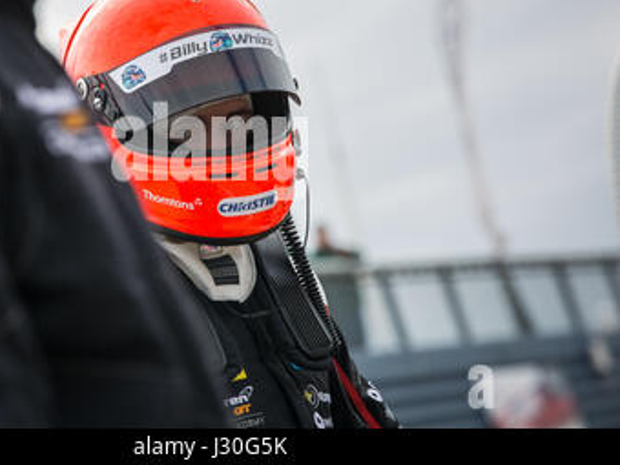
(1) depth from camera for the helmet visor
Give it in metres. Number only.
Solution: 1.32
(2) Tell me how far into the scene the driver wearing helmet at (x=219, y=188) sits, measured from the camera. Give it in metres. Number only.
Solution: 1.33
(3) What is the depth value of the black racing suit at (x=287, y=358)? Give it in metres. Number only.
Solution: 1.20
